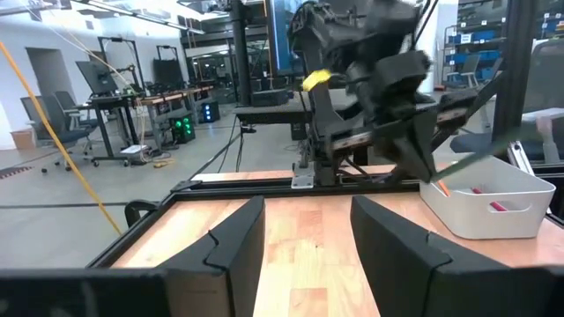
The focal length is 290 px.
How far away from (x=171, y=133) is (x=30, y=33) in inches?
103.21

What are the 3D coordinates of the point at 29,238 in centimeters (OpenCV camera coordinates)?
(-211.6, 64.3, 234.4)

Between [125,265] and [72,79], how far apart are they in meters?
5.772

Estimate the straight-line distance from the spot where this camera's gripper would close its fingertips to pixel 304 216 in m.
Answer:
0.470

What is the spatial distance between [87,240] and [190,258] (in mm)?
2733

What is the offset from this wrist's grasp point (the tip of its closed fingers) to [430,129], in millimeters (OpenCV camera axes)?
(161, -55, 222)

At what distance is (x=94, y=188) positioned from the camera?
10.794 ft

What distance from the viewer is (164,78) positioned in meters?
5.158

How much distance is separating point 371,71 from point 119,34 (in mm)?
5869

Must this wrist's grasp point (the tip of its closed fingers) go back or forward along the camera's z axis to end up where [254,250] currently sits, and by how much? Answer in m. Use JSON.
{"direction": "back", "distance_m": 0.027}

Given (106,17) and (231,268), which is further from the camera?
(106,17)

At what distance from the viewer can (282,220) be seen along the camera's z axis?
0.559 m

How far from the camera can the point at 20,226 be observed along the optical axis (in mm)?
2547

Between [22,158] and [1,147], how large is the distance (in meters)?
0.616

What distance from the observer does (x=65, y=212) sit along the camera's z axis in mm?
2746

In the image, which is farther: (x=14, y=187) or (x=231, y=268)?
(x=14, y=187)

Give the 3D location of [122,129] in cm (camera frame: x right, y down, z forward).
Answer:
(-256.7, -50.6, 448.5)

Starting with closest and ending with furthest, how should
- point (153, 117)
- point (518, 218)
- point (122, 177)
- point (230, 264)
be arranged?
point (230, 264) → point (518, 218) → point (122, 177) → point (153, 117)

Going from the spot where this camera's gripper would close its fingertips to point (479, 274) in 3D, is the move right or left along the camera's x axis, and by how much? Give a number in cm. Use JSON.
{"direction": "right", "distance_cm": 2.2}

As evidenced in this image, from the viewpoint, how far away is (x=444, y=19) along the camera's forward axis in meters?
4.824

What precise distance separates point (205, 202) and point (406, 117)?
488mm

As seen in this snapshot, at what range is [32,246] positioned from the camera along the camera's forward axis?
2.206m

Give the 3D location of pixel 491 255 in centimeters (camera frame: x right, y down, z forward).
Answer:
(29.9, 13.7, 40.7)

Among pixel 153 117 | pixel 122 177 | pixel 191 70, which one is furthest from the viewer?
pixel 191 70

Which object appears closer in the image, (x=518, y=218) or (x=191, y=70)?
(x=518, y=218)

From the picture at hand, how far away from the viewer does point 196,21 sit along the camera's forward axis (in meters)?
5.259

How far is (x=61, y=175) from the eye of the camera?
389.3 cm
